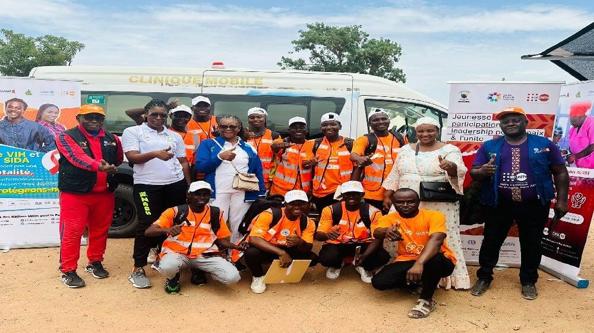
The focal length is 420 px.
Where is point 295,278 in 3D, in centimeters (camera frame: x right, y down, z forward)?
(-1, 104, 391)

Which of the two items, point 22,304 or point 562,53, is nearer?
point 22,304

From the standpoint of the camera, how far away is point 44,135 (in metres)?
4.93

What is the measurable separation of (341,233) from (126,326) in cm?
200

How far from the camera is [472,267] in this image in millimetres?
4703

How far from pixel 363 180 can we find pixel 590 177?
7.41 feet

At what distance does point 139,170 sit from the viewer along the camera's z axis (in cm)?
391

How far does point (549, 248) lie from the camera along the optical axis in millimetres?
4645

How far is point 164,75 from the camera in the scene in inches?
228

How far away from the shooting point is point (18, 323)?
10.5 feet

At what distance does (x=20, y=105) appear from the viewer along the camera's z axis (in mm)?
4848

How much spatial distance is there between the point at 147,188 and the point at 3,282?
1.65 metres

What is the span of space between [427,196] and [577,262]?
189 centimetres

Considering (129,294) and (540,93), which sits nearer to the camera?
(129,294)

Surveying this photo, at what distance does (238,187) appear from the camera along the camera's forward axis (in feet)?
13.2

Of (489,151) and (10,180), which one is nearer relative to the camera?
(489,151)

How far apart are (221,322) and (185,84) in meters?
3.56

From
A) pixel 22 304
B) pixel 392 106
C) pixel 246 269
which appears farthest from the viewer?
pixel 392 106

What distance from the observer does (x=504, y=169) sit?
379 cm

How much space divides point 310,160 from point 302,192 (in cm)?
72

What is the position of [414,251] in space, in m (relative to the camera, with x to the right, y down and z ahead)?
(1.01, 0.73, 3.63)

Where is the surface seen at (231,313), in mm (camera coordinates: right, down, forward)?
(-535, 1193, 3428)

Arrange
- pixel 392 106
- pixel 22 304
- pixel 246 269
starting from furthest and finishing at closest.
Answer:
pixel 392 106 > pixel 246 269 > pixel 22 304
